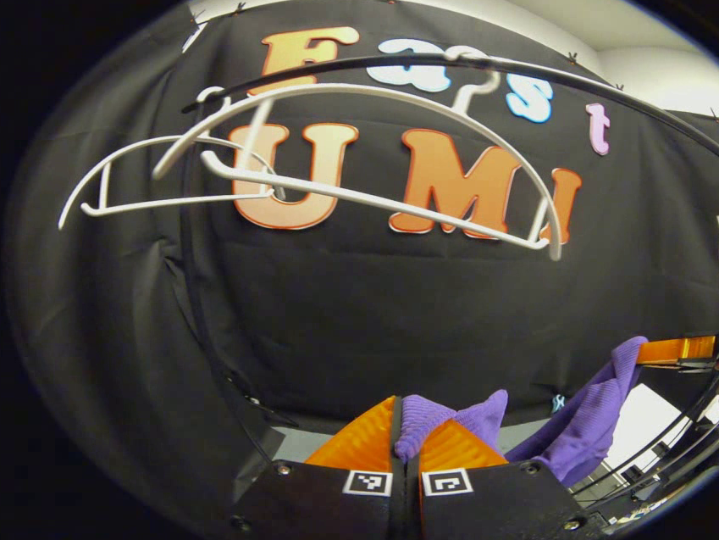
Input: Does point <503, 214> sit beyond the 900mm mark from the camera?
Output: No
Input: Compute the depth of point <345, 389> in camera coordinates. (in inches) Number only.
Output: 35.4
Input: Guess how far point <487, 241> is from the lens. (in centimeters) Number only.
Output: 71.1
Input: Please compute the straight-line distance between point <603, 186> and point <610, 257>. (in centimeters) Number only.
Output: 27.6
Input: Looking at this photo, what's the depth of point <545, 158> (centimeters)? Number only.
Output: 59.0
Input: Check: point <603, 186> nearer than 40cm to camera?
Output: No
